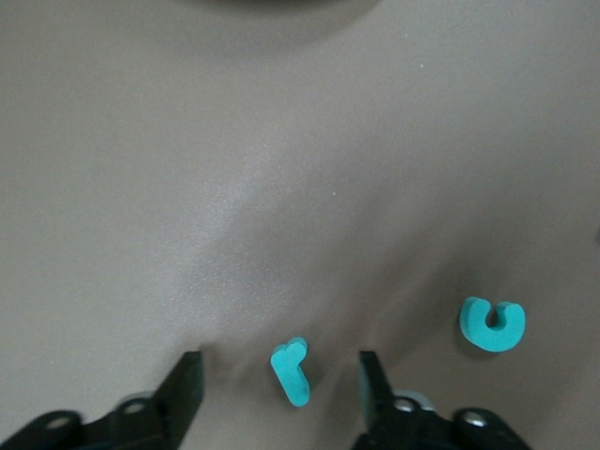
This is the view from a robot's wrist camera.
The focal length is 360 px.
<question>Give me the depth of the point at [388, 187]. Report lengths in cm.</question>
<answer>16.5 cm</answer>
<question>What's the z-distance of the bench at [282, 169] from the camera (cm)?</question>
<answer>16.6 cm</answer>
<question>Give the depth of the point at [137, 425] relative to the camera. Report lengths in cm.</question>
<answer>10.2 cm</answer>
